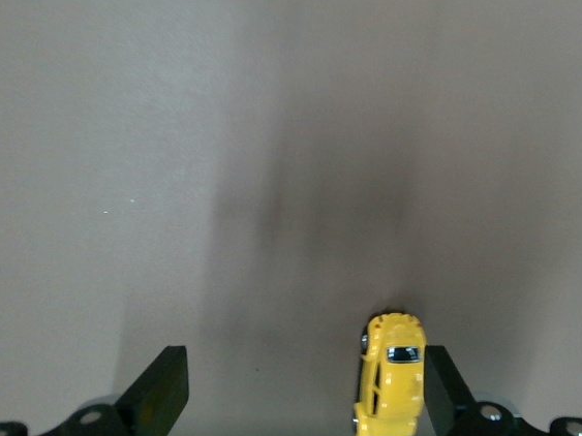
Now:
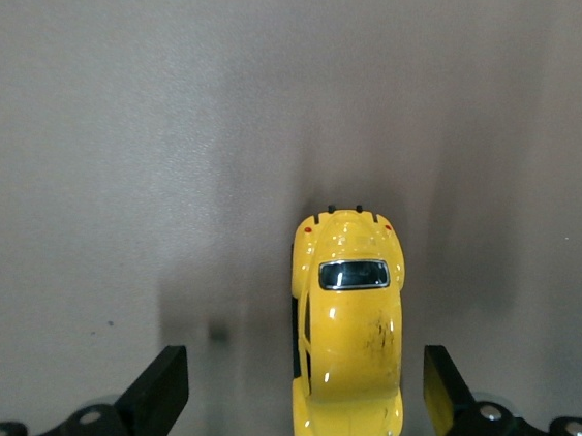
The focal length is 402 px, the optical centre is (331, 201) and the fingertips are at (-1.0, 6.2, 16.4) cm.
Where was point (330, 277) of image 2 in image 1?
[394, 355]
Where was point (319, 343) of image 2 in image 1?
[384, 390]
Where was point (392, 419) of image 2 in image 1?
[409, 427]
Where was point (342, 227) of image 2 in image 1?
[396, 327]
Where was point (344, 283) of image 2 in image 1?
[401, 358]
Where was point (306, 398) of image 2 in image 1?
[368, 415]
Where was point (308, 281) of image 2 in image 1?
[378, 355]
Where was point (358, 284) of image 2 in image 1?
[408, 359]
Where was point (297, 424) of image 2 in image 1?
[359, 428]
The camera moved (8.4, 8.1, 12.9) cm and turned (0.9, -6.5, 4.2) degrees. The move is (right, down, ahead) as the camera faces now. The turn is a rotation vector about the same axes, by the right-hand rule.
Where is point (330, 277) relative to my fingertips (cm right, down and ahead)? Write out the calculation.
In image 1: (394, 355)
Lens distortion: small
Corrected for the turn = (394, 355) rotated by (-0.9, 6.5, -4.2) degrees = (454, 360)
Shift in x = 454 − 330 = 124 px
Pixels from centre = 454 − 331 = 123 px
Depth = (focal length × move right − pixels from centre × move ahead) / shift = (402 × 8.4 − 123 × 12.9) / 124 = (3376.8 − 1586.7) / 124 = 1790.1 / 124 = 14.4 cm
Right of the camera = (x − centre x) × depth / focal length = (330 − 331) × 14.4 / 402 = 0.0 cm
Down from the camera = (y − centre y) × depth / focal length = (277 − 201) × 14.4 / 402 = 2.7 cm
Offset = (right, down, depth) − fingertips = (0.0, 2.7, 14.4) − (-1.0, 6.2, 16.4) = (1.0, -3.5, -2.0) cm
Would closing now pinch that exact spot? no
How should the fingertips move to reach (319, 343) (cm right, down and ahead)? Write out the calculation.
In image 1: (384, 390)
Lens distortion: small
Corrected for the turn = (384, 390) rotated by (-0.9, 6.5, -4.2) degrees = (446, 396)
Shift in x = 446 − 319 = 127 px
Pixels from centre = 446 − 331 = 115 px
Depth = (focal length × move right − pixels from centre × move ahead) / shift = (402 × 8.4 − 115 × 12.9) / 127 = (3376.8 − 1483.5) / 127 = 1893.3 / 127 = 14.9 cm
Right of the camera = (x − centre x) × depth / focal length = (319 − 331) × 14.9 / 402 = -0.4 cm
Down from the camera = (y − centre y) × depth / focal length = (343 − 201) × 14.9 / 402 = 5.3 cm
Offset = (right, down, depth) − fingertips = (-0.4, 5.3, 14.9) − (-1.0, 6.2, 16.4) = (0.6, -0.9, -1.5) cm
Would closing now pinch that exact spot? maybe
